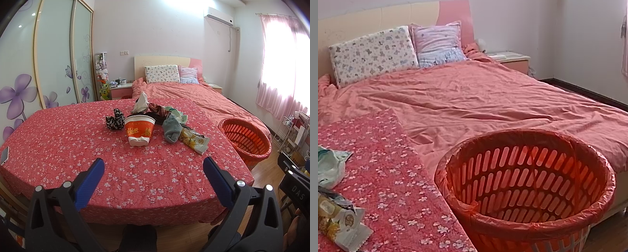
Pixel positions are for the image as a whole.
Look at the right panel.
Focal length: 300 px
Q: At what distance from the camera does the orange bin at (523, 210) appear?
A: Maybe 0.6 m.
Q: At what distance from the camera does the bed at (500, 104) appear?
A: Maybe 1.5 m.
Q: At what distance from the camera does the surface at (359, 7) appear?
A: Maybe 2.2 m.
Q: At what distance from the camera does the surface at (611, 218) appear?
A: Maybe 1.3 m.
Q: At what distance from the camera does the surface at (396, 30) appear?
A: Maybe 2.3 m.
